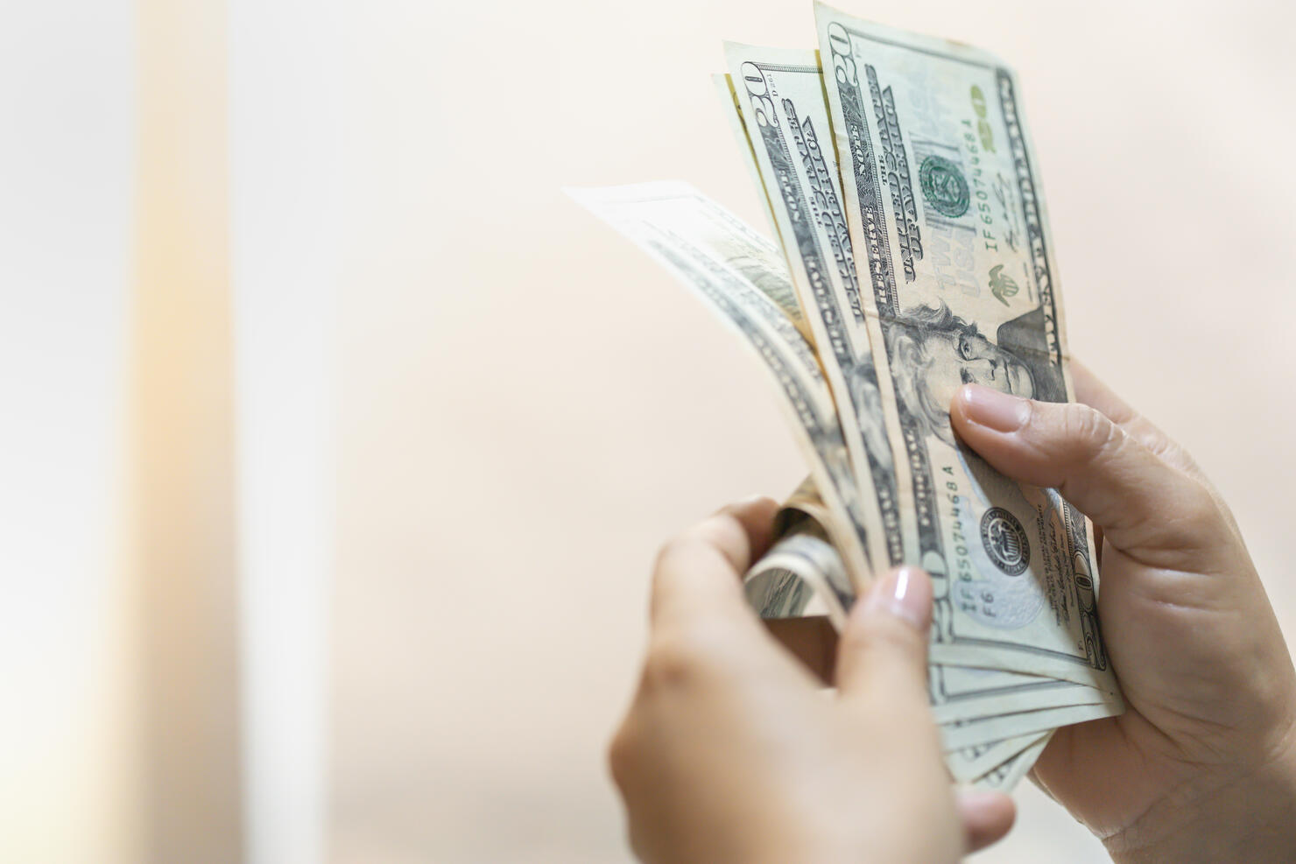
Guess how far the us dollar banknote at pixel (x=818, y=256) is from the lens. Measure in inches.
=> The camera sees the us dollar banknote at pixel (x=818, y=256) at a depth of 10.5 inches.
